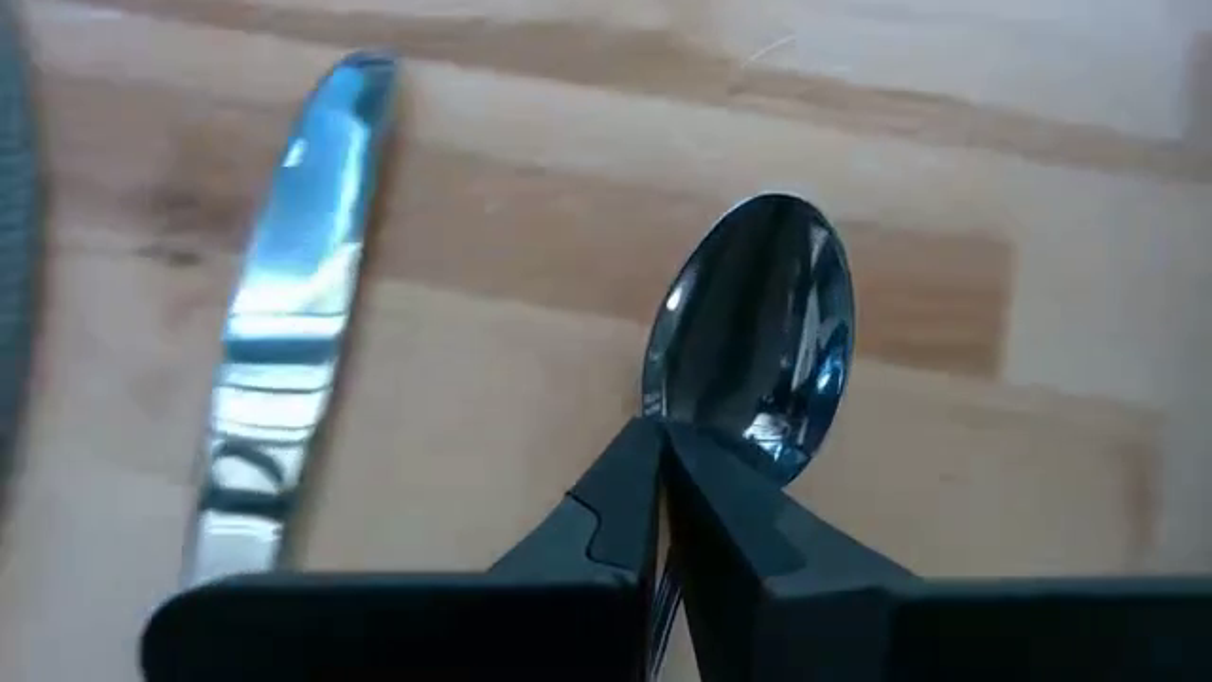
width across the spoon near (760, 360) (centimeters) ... 3.4
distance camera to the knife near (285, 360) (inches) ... 4.3
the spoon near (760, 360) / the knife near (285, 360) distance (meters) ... 0.084
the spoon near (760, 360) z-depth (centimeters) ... 10.5
